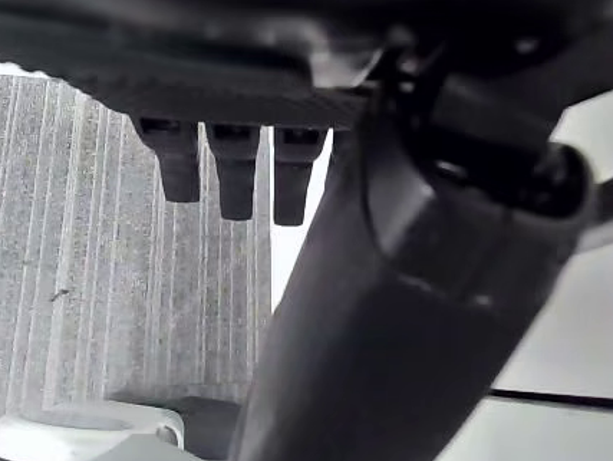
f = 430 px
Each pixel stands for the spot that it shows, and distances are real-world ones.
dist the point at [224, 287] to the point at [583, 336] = 607 millimeters
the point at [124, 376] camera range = 634 millimeters
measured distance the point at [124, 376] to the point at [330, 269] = 669 millimeters
